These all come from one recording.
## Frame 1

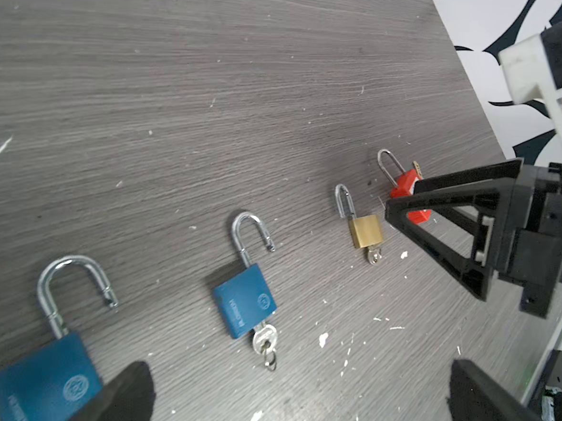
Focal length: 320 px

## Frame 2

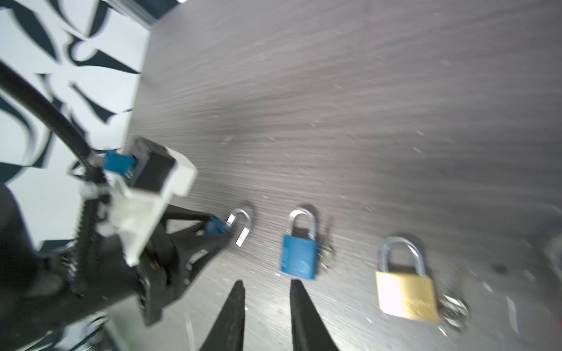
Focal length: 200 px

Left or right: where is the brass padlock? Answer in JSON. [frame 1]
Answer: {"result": "right"}
